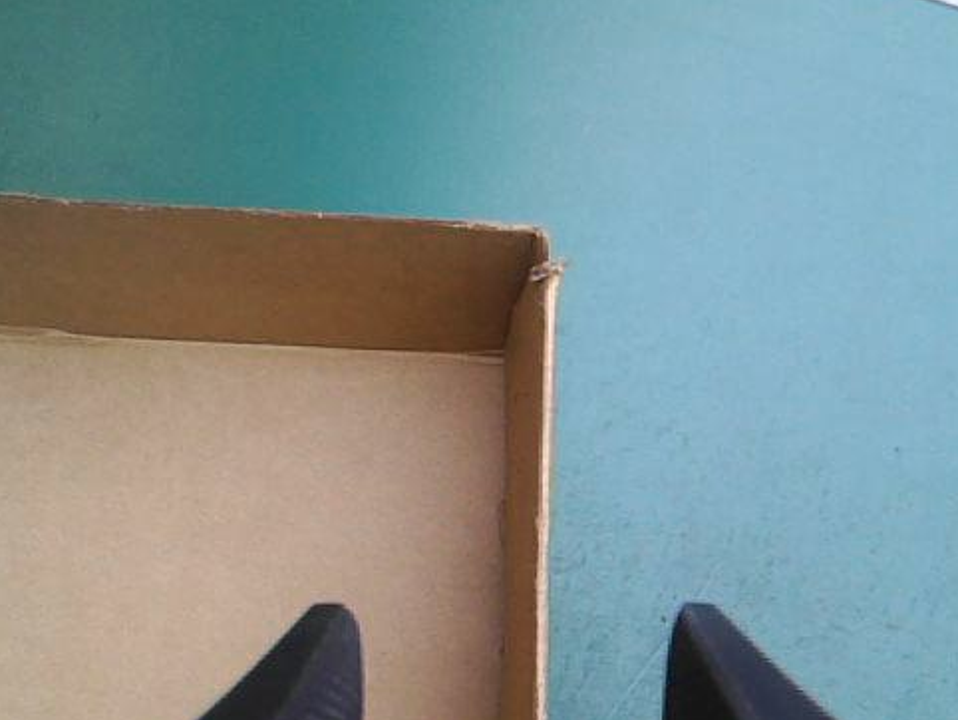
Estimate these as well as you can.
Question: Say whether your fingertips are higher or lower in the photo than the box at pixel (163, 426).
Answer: Lower

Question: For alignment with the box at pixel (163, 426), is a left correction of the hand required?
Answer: Yes

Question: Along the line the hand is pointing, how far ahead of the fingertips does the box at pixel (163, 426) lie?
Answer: 0.252 meters

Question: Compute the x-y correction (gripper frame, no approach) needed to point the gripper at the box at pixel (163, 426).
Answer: Left 0.132 meters, down 0.066 meters

